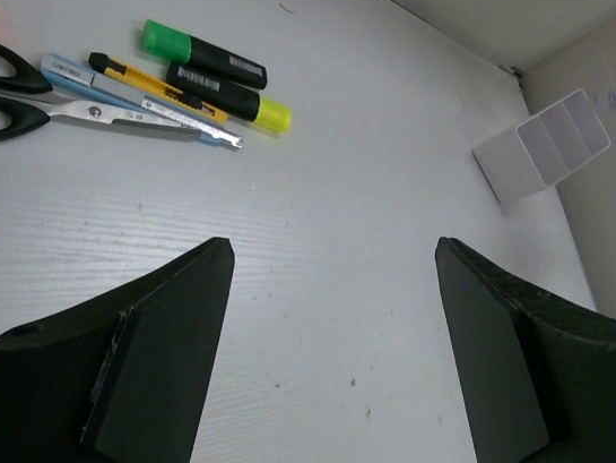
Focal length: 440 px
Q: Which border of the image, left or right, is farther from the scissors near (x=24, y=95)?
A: Right.
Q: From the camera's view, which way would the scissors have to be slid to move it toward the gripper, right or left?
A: Right.
